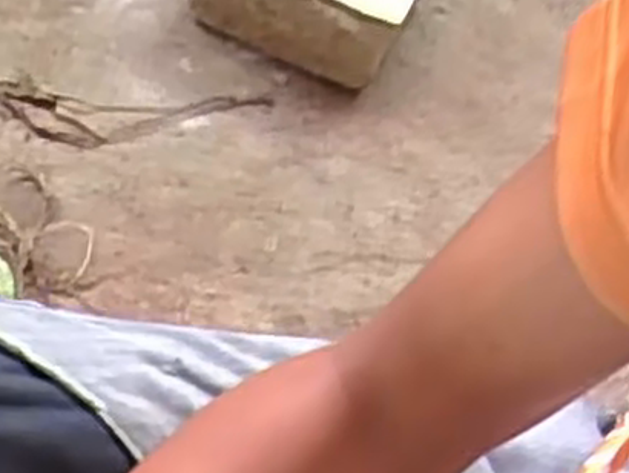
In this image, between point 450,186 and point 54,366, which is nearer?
point 54,366

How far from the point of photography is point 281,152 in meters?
1.03

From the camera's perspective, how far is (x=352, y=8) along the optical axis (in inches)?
40.84

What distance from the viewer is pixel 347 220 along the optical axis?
1.00 metres

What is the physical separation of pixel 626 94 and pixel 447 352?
0.10 metres

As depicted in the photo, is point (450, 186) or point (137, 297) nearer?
point (137, 297)

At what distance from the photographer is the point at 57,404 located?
437 millimetres

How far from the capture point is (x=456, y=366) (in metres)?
0.38

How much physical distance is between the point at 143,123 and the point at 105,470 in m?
0.62

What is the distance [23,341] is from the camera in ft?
1.47

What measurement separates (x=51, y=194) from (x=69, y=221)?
0.106ft

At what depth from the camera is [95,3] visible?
1.10 meters

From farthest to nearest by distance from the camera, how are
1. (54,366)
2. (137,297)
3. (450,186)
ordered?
(450,186) > (137,297) > (54,366)

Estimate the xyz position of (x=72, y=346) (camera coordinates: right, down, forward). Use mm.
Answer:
(-95, 43, 455)

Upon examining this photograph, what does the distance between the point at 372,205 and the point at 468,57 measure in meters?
0.22

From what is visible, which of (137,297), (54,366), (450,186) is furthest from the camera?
(450,186)

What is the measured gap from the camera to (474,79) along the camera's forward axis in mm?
1128

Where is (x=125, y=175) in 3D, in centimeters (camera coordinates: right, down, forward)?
(-16.1, -5.2, 98.9)

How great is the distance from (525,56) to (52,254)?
50.5 cm

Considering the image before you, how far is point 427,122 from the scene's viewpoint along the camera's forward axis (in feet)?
3.55

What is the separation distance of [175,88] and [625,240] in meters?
0.76

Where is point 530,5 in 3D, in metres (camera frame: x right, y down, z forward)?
(0.207, -0.225, 1.192)

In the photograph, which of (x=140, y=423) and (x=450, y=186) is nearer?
(x=140, y=423)
